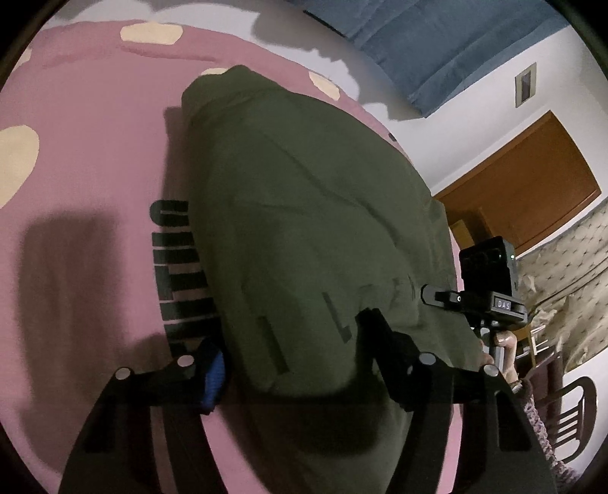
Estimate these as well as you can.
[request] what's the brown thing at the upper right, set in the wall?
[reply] It looks like a brown wooden door.
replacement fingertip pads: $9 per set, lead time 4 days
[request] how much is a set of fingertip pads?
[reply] A set costs $9.
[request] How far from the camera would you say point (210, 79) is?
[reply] It's roughly 134 millimetres from the lens.
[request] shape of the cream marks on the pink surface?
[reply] Rounded ovals, like big polka dots
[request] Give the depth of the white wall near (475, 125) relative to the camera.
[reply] Approximately 1070 millimetres.
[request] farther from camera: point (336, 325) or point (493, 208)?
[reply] That's point (493, 208).
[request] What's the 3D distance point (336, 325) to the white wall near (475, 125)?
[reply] It comes to 1755 millimetres.
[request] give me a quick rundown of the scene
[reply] A dark green piece of fabric is bunched up over a pink surface with cream spots, with black gripper fingers at the bottom edge. On the right, a hand holds another black device against the fabric. Behind that are a white wall, a brown door, a chair and some patterned fabric.
